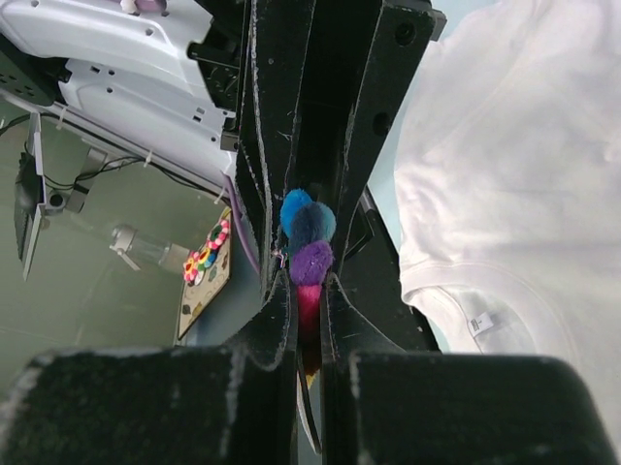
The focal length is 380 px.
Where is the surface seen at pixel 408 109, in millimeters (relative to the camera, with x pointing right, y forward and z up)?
(118, 474, 157)

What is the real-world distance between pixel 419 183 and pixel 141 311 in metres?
0.795

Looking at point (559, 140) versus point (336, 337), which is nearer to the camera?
point (336, 337)

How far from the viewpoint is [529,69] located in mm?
346

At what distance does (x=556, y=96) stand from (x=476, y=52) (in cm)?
13.4

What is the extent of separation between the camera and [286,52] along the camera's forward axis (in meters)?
0.138

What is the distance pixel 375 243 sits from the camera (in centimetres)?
42.5

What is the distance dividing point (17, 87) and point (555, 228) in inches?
19.60

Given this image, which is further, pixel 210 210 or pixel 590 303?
pixel 210 210

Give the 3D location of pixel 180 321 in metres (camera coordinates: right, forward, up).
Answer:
(-0.292, 0.825, -0.189)

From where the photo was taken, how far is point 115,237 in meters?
0.872

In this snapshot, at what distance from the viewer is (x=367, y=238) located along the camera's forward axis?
0.440 meters

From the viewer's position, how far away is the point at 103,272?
0.896 m

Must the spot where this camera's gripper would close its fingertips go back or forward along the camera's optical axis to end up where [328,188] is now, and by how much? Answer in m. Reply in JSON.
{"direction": "forward", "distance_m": 0.023}

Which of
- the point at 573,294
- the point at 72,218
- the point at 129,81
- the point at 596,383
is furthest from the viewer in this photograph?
the point at 72,218

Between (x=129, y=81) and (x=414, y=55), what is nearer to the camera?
(x=414, y=55)

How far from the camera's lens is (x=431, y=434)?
3.0cm

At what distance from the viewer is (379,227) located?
0.431 metres

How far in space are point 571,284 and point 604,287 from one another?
1.9cm

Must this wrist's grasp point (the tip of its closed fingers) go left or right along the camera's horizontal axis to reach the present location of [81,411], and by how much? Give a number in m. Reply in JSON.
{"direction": "left", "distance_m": 0.018}

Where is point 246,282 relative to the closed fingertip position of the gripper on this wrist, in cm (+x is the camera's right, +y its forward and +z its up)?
(-11.7, 51.1, -6.6)

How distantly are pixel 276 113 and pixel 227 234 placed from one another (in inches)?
25.85

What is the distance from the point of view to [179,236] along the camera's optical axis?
91.2cm

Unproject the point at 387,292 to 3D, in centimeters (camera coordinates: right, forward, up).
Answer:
(7.3, 37.9, -5.7)

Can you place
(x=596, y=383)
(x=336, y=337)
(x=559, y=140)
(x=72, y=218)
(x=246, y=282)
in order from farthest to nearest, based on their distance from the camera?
1. (x=72, y=218)
2. (x=246, y=282)
3. (x=559, y=140)
4. (x=596, y=383)
5. (x=336, y=337)

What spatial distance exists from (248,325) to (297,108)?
90 millimetres

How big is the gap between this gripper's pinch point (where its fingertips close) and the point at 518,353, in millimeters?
188
